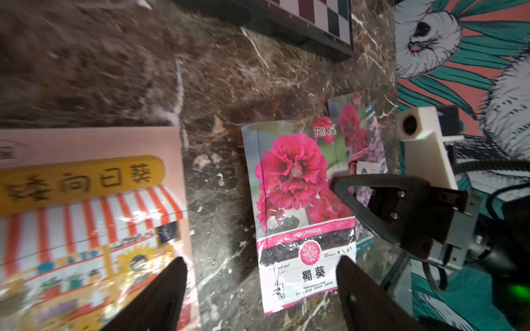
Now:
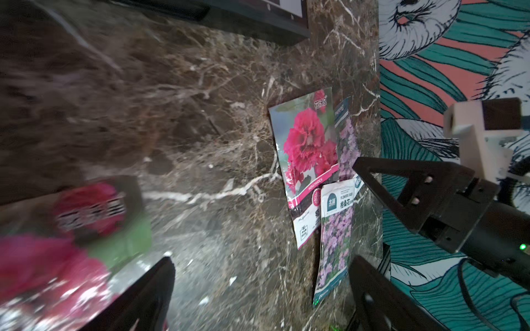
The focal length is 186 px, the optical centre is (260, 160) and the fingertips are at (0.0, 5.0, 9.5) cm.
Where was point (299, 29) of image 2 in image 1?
[349, 51]
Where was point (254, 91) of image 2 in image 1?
[319, 88]
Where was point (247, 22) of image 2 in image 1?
[319, 47]
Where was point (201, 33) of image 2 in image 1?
[297, 52]
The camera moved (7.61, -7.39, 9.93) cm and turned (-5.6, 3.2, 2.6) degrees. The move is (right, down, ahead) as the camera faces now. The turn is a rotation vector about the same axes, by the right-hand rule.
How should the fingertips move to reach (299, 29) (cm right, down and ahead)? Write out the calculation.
In image 1: (349, 51)
Lens distortion: small
Corrected for the turn = (349, 51) rotated by (5.6, -3.2, -2.6) degrees = (336, 24)
Disparity in x = 336 − 299 = 37 px
Pixels from centre = 336 − 260 = 76 px
Depth = (focal length × move right − pixels from centre × move ahead) ÷ disparity = (186 × 7.61 − 76 × 9.93) ÷ 37 = (1415.46 − 754.68) ÷ 37 = 660.78 ÷ 37 = 17.9 cm
Right of the camera ≈ 3.8 cm
Down from the camera ≈ -11.8 cm
Offset = (right, down, depth) − fingertips = (3.8, -11.8, 17.9) − (0.0, 5.0, 9.5) = (3.8, -16.8, 8.4) cm
Would the fingertips close on that exact spot? no
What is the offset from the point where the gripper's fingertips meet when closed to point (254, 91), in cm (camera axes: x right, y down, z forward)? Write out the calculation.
In image 1: (319, 88)
Lens distortion: small
Corrected for the turn = (319, 88) rotated by (5.6, -3.2, -2.6) degrees = (306, 65)
Disparity in x = 306 − 254 = 52 px
Pixels from centre = 306 − 260 = 46 px
Depth = (focal length × move right − pixels from centre × move ahead) ÷ disparity = (186 × 7.61 − 46 × 9.93) ÷ 52 = (1415.46 − 456.78) ÷ 52 = 958.68 ÷ 52 = 18.4 cm
Right of the camera ≈ -0.6 cm
Down from the camera ≈ -6.4 cm
Offset = (right, down, depth) − fingertips = (-0.6, -6.4, 18.4) − (0.0, 5.0, 9.5) = (-0.6, -11.4, 8.9) cm
Would the fingertips close on that exact spot? no
